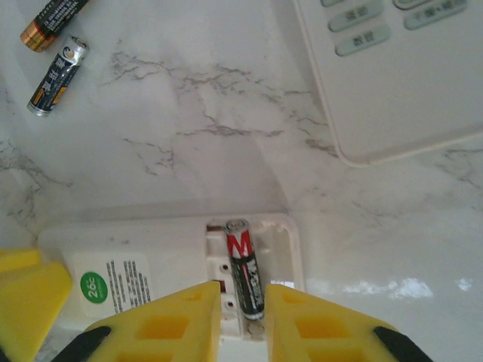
Q1. Along the line the hand is pointing, how far ahead of the fingertips does the slim dark battery at <47, 26> lie, in cm? Answer in a sentence.
A1. Along the tool axis, the slim dark battery at <47, 26> sits beyond the tool tip by 8.1 cm.

Q2. Left or right: which way must the jaws travel to line up with the slim dark battery at <47, 26>? Answer in a sentence.
A2. To grasp the slim dark battery at <47, 26>, the jaws have to slide left.

Q3. In the end effector's frame, what's the up/down move from the current aim to the slim dark battery at <47, 26>, in cm? Answer in a sentence.
A3. Viewed through the wrist-mounted camera, the slim dark battery at <47, 26> is displaced vertically from the gripper's boresight by 8.1 cm up.

